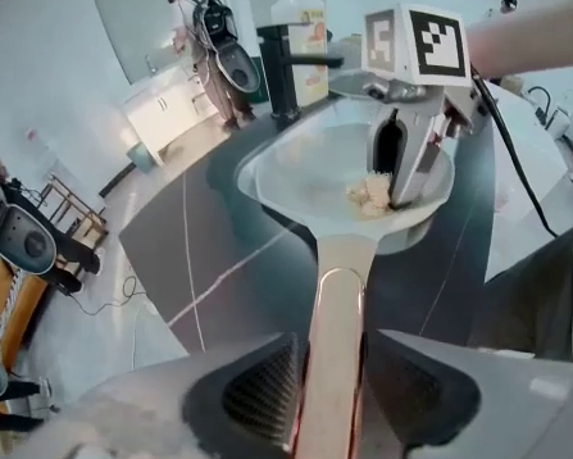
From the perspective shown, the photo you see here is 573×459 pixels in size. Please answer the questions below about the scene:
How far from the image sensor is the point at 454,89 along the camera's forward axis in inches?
4.11

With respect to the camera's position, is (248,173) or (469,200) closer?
(469,200)

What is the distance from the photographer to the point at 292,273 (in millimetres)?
204

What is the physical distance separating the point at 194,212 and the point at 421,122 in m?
0.308

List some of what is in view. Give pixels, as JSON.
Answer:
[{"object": "pump bottle", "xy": [301, 23]}]

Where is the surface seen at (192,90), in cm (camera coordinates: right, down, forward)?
(-102.7, -143.3, 174.5)

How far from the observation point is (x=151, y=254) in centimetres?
25.6

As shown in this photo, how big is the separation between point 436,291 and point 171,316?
0.292 m

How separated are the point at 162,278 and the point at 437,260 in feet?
1.085

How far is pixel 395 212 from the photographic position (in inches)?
7.31

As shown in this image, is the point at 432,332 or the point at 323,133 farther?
the point at 323,133

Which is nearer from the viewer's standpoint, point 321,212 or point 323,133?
point 321,212

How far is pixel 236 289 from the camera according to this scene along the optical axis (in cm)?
20.6

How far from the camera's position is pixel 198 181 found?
327 millimetres

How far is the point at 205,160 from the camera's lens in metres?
0.359

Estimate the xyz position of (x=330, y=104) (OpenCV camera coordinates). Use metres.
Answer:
(0.095, -0.304, 0.412)

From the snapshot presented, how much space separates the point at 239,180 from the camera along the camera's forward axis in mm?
308

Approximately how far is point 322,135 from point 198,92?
7.203ft
